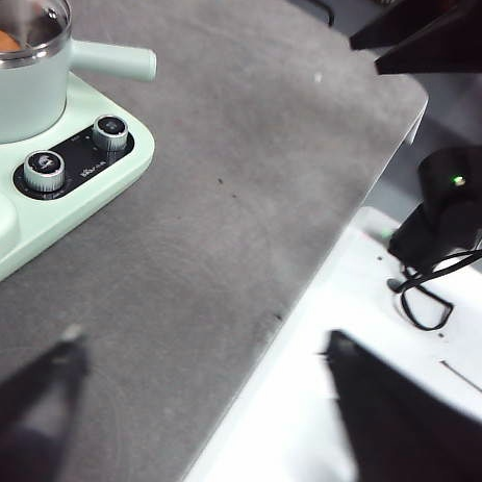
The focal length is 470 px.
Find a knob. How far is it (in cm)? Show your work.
Position in the image: (45, 165)
Opposite edges: (44, 151), (44, 192)
Size in pixels = 192 - 151 = 41 px
True size: about 3.6 cm
Depth = focal length * true size / size in pixels = 470 * 3.6 / 41 = 41.3 cm
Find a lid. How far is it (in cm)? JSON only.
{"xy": [3, 24], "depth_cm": 40.3}
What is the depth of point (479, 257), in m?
0.517
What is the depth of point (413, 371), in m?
0.476
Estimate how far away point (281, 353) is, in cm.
44.6
